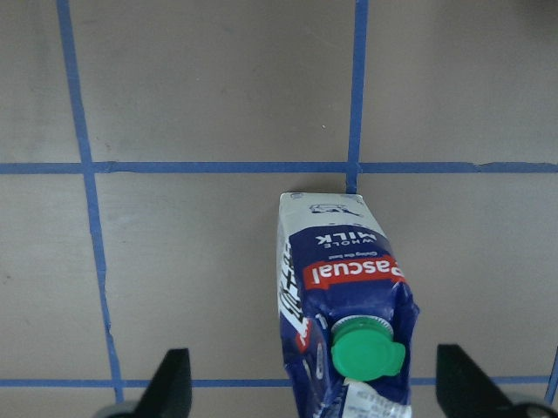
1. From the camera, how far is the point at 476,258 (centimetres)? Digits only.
39.7
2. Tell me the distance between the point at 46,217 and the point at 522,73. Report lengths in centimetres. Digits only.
44.3
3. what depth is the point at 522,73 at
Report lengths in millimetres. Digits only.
342
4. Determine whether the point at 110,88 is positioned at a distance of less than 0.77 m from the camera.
Yes
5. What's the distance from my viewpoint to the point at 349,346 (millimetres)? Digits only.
198
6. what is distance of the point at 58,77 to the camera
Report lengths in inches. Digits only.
13.3
